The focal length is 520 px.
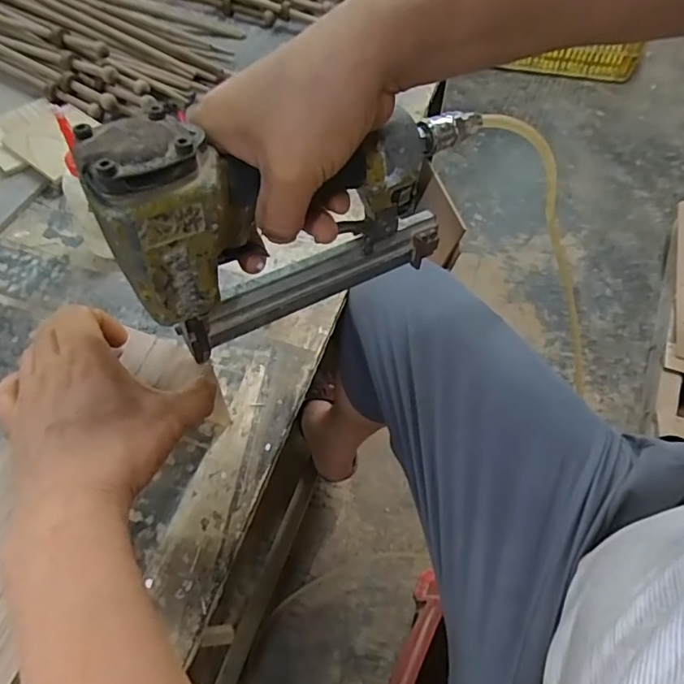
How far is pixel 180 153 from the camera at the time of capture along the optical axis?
0.782ft

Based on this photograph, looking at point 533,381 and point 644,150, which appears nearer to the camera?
point 533,381

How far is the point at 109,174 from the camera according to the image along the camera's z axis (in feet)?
0.741

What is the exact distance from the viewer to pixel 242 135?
264 millimetres

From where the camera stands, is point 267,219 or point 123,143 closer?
point 123,143

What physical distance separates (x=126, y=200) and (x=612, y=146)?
1772 mm

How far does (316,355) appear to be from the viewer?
1.638ft

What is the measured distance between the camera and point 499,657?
368 millimetres

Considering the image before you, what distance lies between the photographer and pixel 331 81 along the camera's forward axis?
0.243m

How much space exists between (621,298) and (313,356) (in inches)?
43.77

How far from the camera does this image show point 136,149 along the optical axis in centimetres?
23.5

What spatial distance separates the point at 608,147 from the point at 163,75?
1466mm

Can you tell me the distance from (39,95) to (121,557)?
60.9cm

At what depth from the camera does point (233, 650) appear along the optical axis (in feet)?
2.601

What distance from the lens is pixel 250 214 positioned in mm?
290

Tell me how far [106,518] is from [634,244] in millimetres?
1526

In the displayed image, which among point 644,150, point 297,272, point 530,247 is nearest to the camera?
point 297,272

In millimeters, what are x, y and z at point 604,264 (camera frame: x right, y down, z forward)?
(703, -207, 1389)

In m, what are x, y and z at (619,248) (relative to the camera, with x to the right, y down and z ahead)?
(0.756, -0.253, 1.416)

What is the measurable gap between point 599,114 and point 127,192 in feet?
5.951

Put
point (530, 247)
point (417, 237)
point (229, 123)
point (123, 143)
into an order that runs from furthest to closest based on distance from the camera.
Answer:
1. point (530, 247)
2. point (417, 237)
3. point (229, 123)
4. point (123, 143)

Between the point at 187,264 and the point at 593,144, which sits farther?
the point at 593,144

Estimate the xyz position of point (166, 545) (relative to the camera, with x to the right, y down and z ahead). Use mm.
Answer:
(-138, 160, 409)
